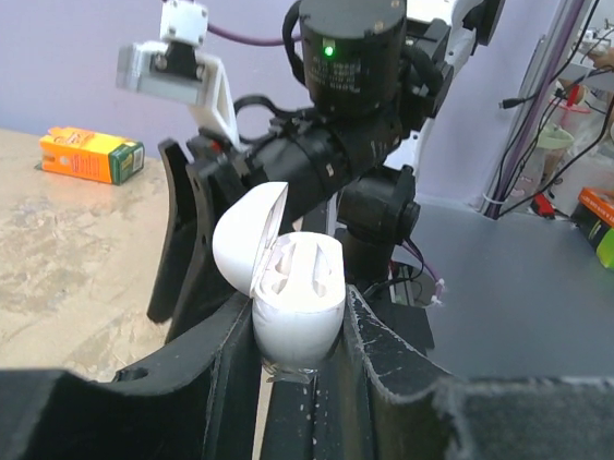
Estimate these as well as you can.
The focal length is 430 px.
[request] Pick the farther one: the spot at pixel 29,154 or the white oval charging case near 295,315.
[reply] the spot at pixel 29,154
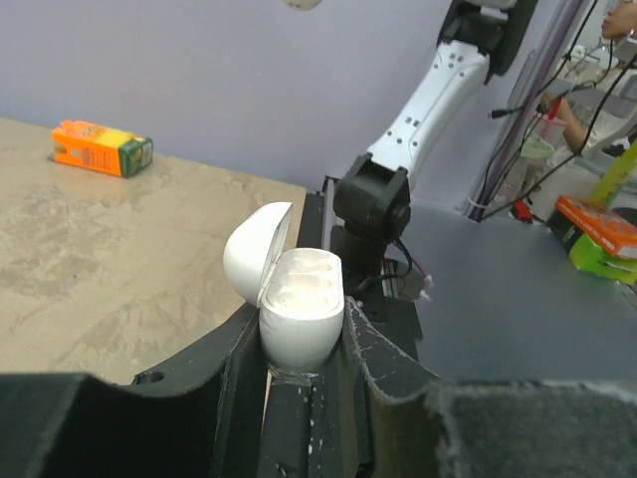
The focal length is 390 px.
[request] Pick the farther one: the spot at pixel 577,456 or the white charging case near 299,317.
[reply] the white charging case near 299,317
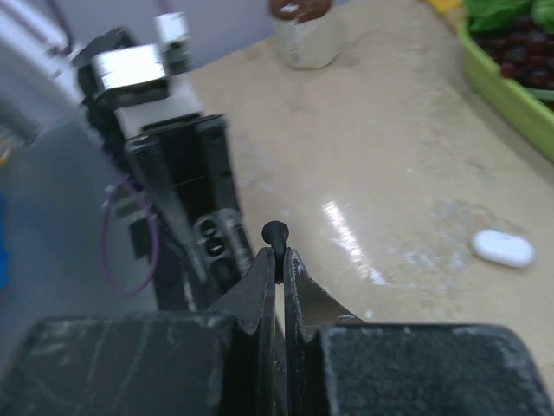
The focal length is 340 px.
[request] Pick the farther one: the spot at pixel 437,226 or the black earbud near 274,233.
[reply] the spot at pixel 437,226
